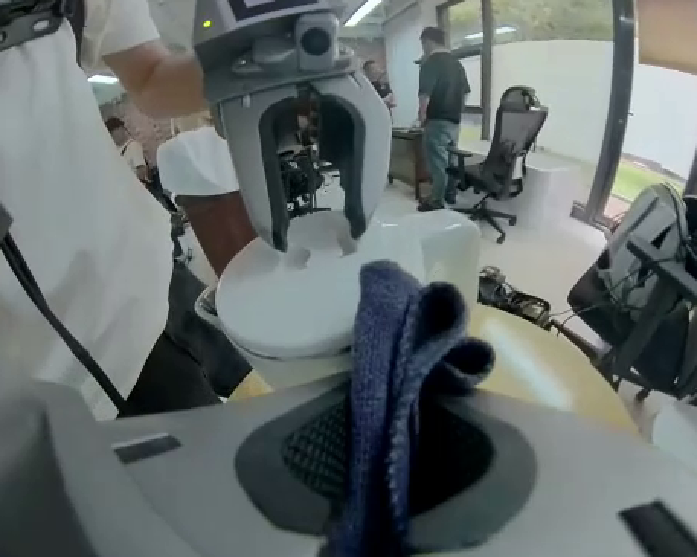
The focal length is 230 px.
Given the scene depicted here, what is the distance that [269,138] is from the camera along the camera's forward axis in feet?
0.399

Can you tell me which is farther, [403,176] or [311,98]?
[403,176]

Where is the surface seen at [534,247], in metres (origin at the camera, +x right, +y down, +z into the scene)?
(1.481, -0.226, 1.456)

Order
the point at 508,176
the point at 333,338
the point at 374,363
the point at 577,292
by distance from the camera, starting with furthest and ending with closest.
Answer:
the point at 508,176 → the point at 577,292 → the point at 333,338 → the point at 374,363

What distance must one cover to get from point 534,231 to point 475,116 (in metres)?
1.972

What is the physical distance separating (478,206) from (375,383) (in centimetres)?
206.3

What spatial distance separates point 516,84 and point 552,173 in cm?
151.2

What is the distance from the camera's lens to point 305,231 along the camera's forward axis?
169 mm

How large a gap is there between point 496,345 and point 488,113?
11.004 feet

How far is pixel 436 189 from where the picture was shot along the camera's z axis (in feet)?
6.300

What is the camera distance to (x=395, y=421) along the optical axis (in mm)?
77

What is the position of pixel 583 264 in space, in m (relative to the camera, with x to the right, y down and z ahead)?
(1.774, -0.069, 1.200)

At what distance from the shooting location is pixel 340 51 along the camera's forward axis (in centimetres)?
10.9

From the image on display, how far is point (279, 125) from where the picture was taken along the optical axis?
0.139m

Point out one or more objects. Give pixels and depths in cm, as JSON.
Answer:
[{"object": "single cloth", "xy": [395, 345], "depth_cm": 8.3}]

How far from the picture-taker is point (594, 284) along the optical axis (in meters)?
0.526

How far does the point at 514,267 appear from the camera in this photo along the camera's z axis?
4.474 feet

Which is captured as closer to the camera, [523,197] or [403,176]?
[523,197]
